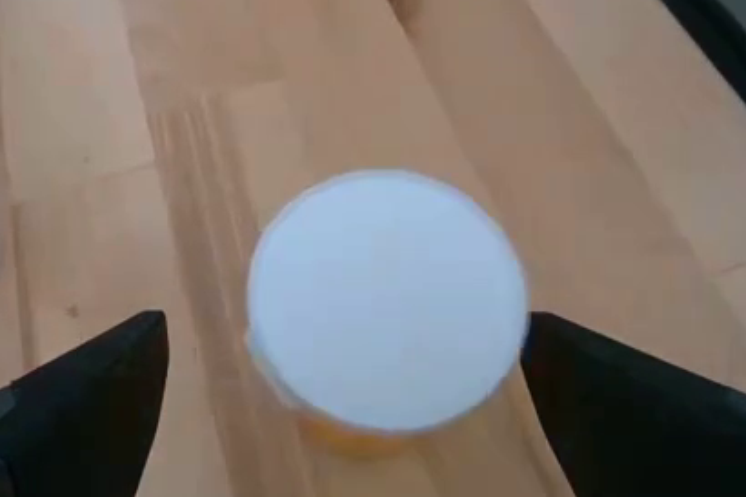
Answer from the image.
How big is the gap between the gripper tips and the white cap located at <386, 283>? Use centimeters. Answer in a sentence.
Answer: The distance from the fingertips to the white cap located at <386, 283> is 2.2 cm.
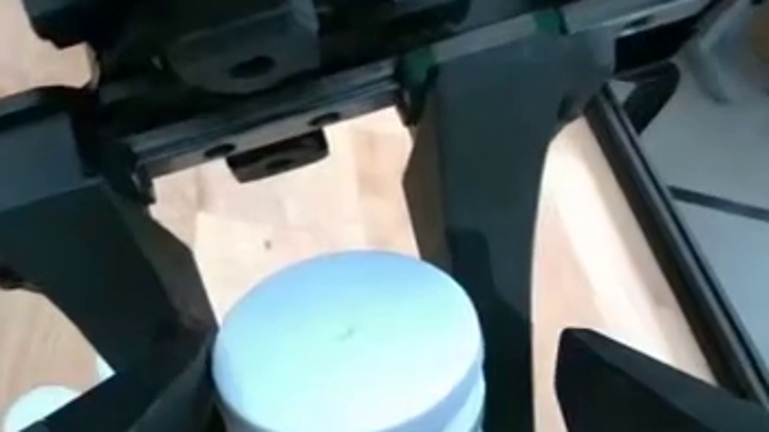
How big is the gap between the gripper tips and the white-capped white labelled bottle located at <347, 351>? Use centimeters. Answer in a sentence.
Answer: The distance from the fingertips to the white-capped white labelled bottle located at <347, 351> is 1.2 cm.
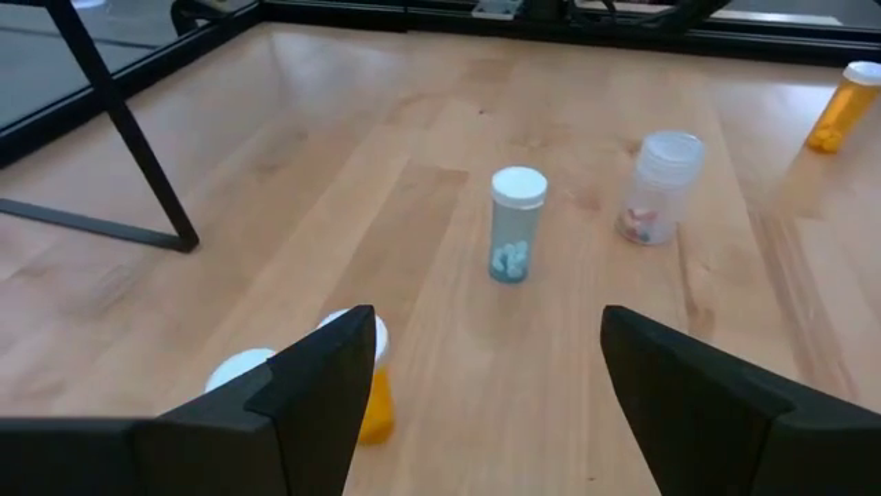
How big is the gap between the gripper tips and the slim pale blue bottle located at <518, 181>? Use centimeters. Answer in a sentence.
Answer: The distance from the fingertips to the slim pale blue bottle located at <518, 181> is 12.1 cm.
